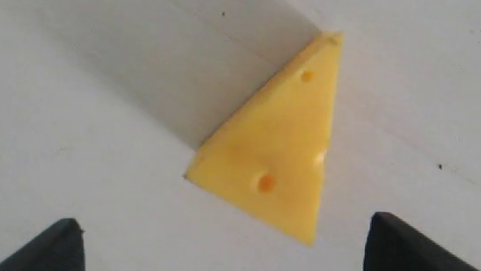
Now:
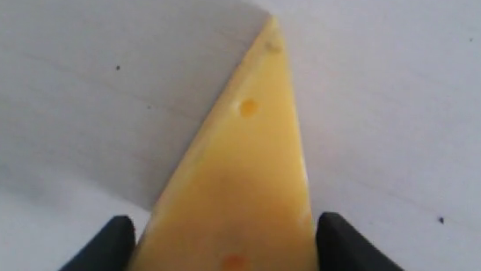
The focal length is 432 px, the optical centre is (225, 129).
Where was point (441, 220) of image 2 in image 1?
[440, 166]
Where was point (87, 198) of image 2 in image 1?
[183, 112]
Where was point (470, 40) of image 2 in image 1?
[473, 32]
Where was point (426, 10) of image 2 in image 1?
[446, 8]
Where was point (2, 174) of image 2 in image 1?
[125, 85]
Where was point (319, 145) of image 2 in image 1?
[360, 94]
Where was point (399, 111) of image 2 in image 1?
[420, 76]
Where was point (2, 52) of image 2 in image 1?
out of view
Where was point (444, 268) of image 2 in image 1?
[438, 203]
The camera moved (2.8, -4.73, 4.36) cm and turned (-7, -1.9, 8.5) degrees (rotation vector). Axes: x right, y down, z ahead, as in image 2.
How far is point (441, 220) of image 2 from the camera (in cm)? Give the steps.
In image 1: (440, 166)
Lens distortion: small
Corrected for the turn = (440, 166) rotated by (7, 1.9, -8.5) degrees = (458, 80)
Disparity in y = 80 - 220 = -140 px
Pixels from centre = 80 - 129 = -49 px
Depth = (focal length · move down - pixels from centre · move ahead) / disparity = (432 · (-4.73) - (-49) · 4.36) / (-140) = (-2043.36 - (-213.64)) / (-140) = -1829.72 / (-140) = 13.1 cm
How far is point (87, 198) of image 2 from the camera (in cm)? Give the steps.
In image 1: (183, 112)
Lens distortion: small
Corrected for the turn = (183, 112) rotated by (7, 1.9, -8.5) degrees = (191, 64)
Disparity in y = 64 - 198 = -134 px
Pixels from centre = 64 - 129 = -65 px
Depth = (focal length · move down - pixels from centre · move ahead) / disparity = (432 · (-4.73) - (-65) · 4.36) / (-134) = (-2043.36 - (-283.4)) / (-134) = -1759.96 / (-134) = 13.1 cm
